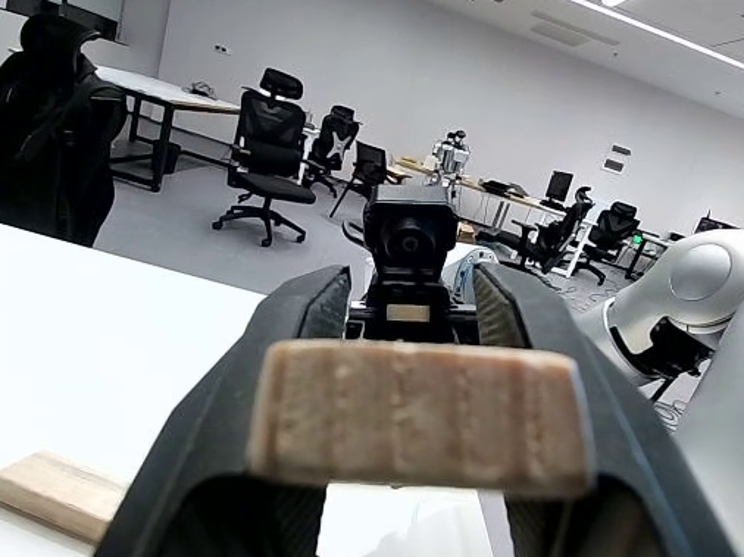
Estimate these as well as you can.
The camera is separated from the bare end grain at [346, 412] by 5 centimeters.
